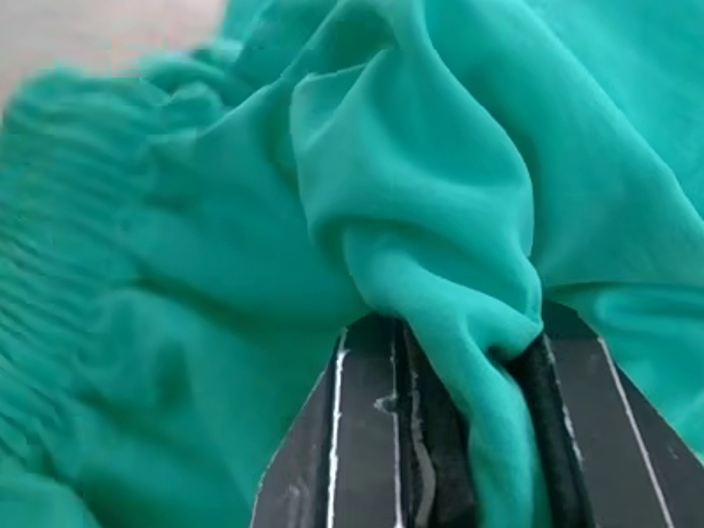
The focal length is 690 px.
Q: Pixel column 683, row 288 or pixel column 484, row 196: which one is farther away from the camera? Tell me briefly.
A: pixel column 683, row 288
Q: Which is nearer in depth, pixel column 609, row 34 or pixel column 586, row 401? Tell me briefly.
A: Pixel column 586, row 401, it seems.
Q: For this image, determine the depth of pixel column 316, row 165. Tell me briefly.
A: About 88 mm.
Q: i need the depth for pixel column 606, row 359
Tell me briefly.
A: 70 mm.
Q: What's the distance from my viewpoint to pixel column 350, row 182? Tell me briefly.
A: 82 mm.
